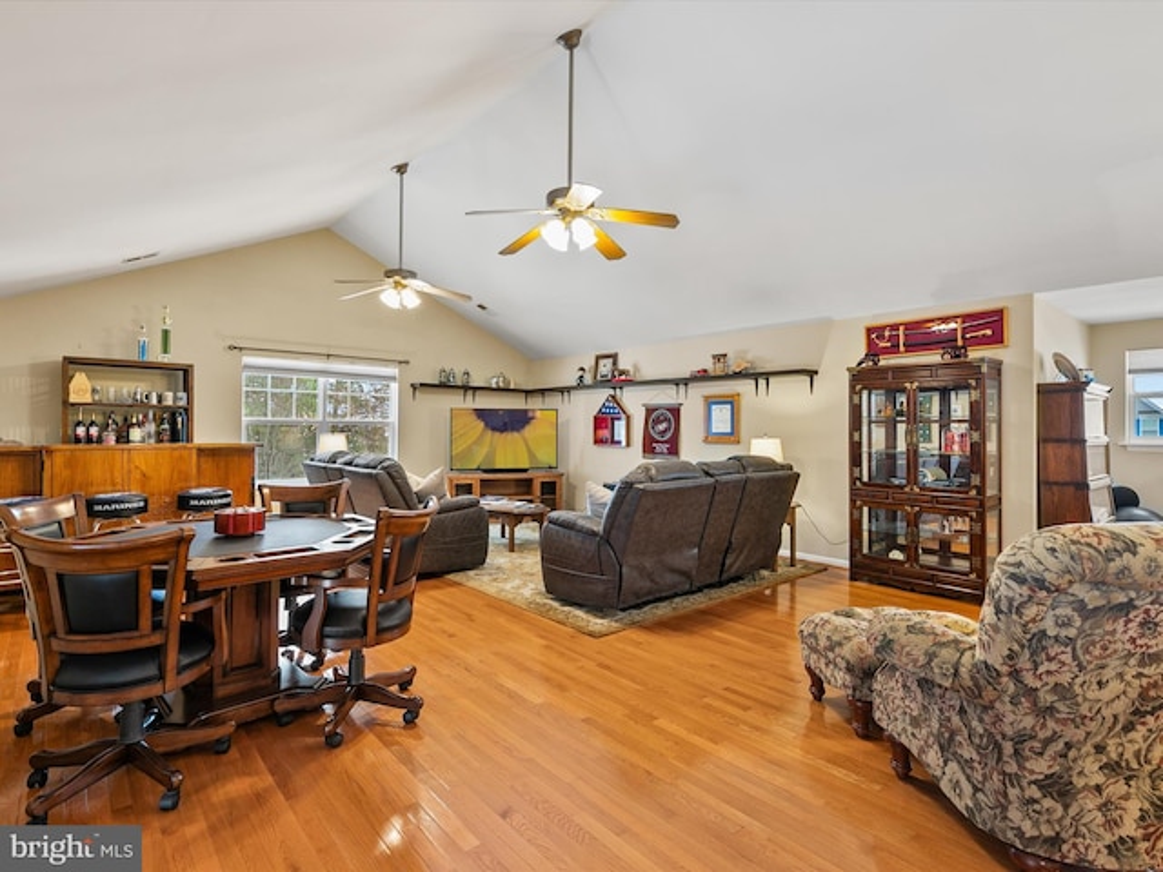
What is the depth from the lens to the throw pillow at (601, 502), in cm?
437.1
